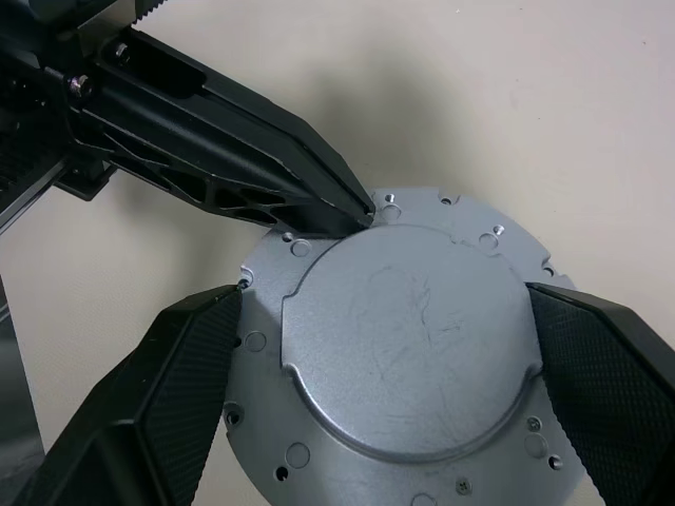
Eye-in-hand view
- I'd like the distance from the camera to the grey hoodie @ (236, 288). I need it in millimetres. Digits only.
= Not in the image.
- Given 110 mm, is the point at (145, 370) nearer the camera than that? (Y/N)
= Y.
- At which pixel can you see the lid, and how far away, in millimetres?
= (410, 358), 87 mm
